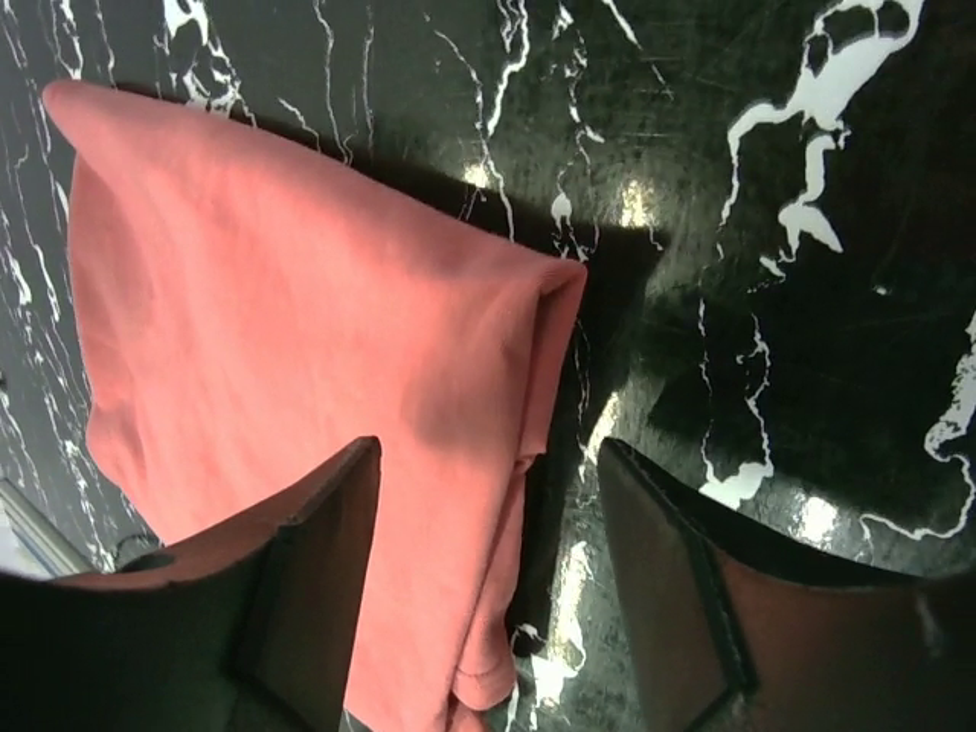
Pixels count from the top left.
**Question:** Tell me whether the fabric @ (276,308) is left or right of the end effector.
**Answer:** left

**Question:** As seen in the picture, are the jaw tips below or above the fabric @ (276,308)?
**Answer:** below

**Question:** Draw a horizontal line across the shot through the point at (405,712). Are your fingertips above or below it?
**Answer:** above

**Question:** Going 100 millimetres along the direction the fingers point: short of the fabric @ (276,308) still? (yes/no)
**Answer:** no

